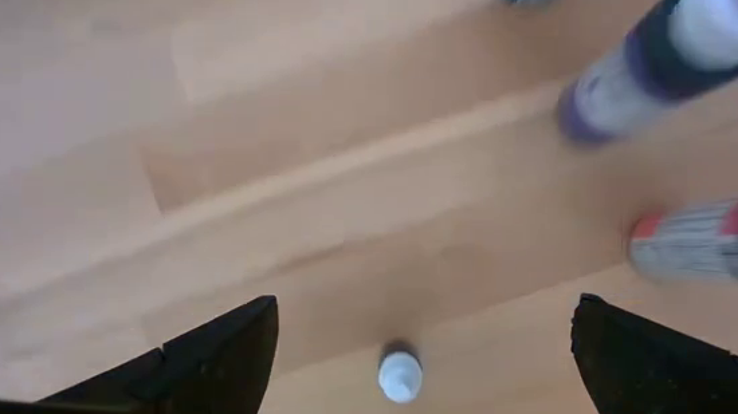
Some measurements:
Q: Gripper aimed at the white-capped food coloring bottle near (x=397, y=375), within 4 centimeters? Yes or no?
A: no
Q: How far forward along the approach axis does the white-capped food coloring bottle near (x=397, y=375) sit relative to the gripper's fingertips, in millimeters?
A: 48 millimeters
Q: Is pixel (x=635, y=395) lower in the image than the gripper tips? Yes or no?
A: yes
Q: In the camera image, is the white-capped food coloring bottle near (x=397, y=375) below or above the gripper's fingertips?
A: below
